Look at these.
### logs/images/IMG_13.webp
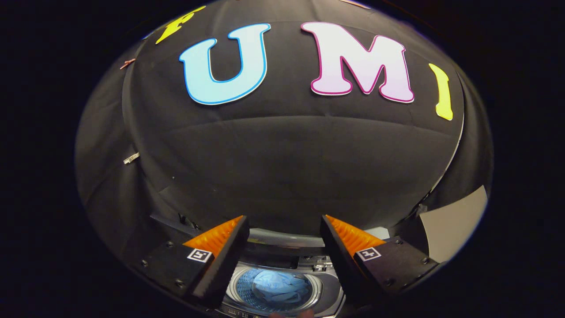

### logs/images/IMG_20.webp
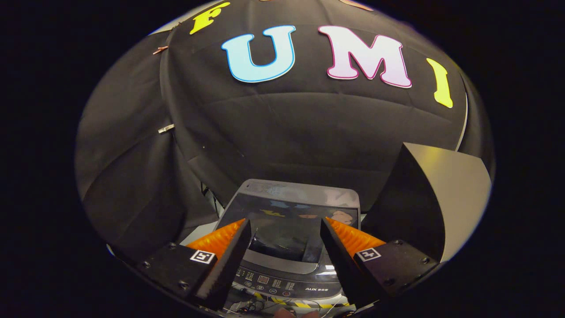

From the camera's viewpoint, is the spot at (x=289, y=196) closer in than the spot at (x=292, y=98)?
yes
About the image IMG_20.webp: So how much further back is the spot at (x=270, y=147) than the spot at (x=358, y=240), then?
58.9 cm
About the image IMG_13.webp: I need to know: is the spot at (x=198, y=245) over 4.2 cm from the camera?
yes
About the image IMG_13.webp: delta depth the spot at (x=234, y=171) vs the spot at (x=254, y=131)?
10.2 cm
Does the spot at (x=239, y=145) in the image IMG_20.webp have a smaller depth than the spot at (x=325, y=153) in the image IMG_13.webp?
no
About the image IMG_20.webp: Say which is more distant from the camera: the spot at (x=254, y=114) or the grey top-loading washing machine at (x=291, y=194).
the spot at (x=254, y=114)
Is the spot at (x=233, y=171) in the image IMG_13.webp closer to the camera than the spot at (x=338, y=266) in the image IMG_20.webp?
no
